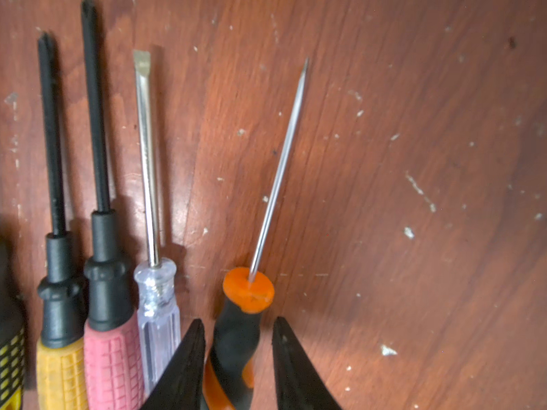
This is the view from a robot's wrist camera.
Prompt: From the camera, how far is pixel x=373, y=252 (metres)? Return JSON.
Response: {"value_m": 0.100}

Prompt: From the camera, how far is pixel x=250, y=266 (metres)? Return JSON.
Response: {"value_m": 0.093}

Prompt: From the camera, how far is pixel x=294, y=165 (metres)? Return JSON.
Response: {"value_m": 0.087}

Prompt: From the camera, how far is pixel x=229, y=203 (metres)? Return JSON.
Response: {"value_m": 0.088}

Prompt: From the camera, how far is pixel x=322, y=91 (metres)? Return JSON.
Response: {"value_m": 0.081}

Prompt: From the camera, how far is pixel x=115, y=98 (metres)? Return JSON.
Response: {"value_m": 0.073}

